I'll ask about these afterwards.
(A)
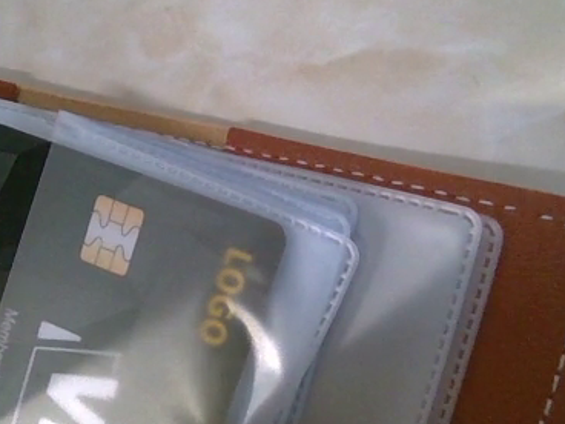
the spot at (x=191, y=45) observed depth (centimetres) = 10.5
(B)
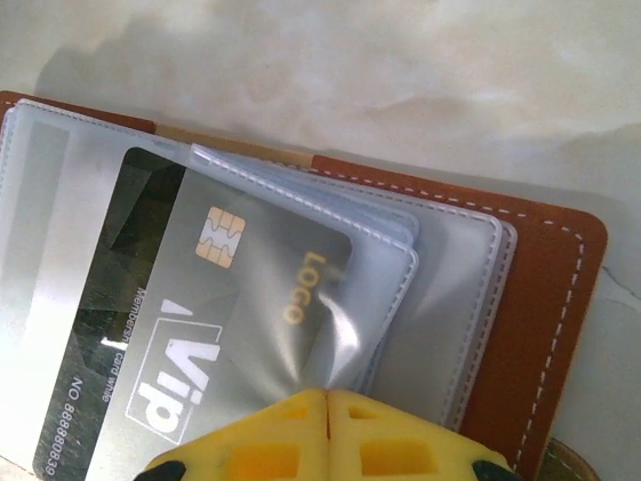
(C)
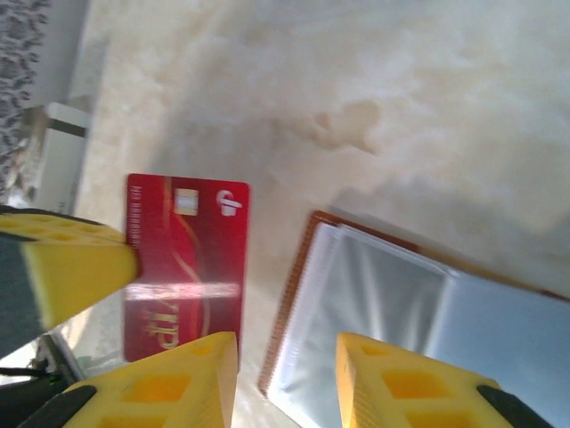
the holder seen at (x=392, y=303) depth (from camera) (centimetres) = 14.3
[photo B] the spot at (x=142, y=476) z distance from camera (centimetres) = 6.0
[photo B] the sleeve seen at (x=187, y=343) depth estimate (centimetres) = 9.8
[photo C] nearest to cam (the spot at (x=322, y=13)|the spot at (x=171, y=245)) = spot at (x=171, y=245)
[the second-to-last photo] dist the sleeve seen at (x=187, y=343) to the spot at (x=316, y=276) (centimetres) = 3.3
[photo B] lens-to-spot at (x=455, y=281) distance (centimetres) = 8.1
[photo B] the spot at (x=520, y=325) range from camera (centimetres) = 7.9
